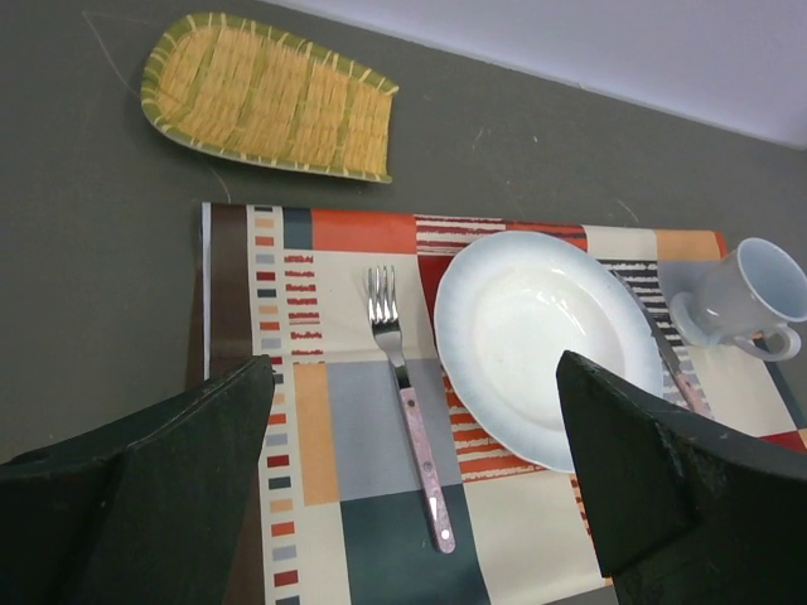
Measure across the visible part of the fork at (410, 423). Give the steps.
Real size ≈ 21.5 cm
Edges: (375, 269), (439, 549)
Size in the image = √((439 - 375)² + (549 - 269)²) = 287 px
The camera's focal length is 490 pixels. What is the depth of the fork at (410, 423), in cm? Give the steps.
Depth = focal length · real size / size in the image = 490 · 21.5 / 287 = 36.7 cm
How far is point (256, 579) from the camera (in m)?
0.294
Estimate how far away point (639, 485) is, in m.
0.094
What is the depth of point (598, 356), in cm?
43.4
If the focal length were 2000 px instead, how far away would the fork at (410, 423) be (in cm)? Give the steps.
Depth = focal length · real size / size in the image = 2000 · 21.5 / 287 = 149.8 cm
